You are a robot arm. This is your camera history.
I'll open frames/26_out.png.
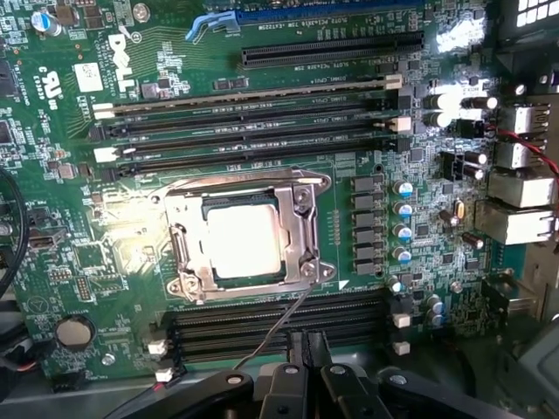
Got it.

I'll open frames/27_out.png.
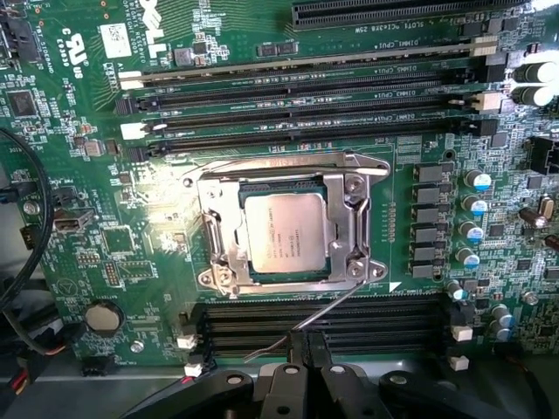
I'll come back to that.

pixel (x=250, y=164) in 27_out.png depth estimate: 16.8 cm.
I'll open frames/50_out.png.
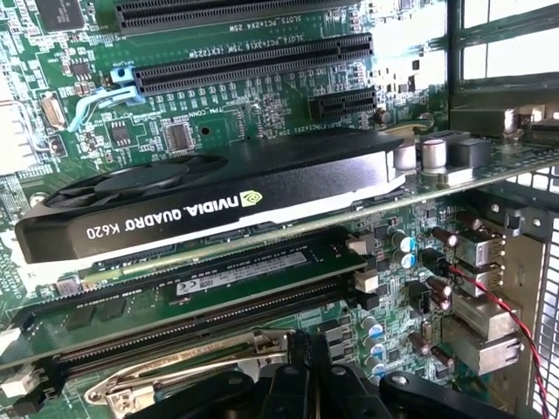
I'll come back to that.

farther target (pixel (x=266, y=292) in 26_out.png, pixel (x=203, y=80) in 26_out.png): Pixel (x=266, y=292) in 26_out.png.
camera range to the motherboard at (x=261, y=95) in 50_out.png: 13.9 cm.
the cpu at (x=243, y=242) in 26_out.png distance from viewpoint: 19.7 cm.
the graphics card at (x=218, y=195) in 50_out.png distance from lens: 7.4 cm.
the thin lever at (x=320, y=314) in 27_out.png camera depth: 19.4 cm.
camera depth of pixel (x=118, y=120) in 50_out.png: 12.9 cm.
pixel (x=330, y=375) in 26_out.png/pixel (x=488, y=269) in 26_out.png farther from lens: Pixel (x=488, y=269) in 26_out.png.
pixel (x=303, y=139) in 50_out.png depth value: 11.1 cm.
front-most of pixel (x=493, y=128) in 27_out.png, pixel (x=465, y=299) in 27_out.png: Pixel (x=493, y=128) in 27_out.png.
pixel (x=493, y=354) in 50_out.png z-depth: 17.7 cm.
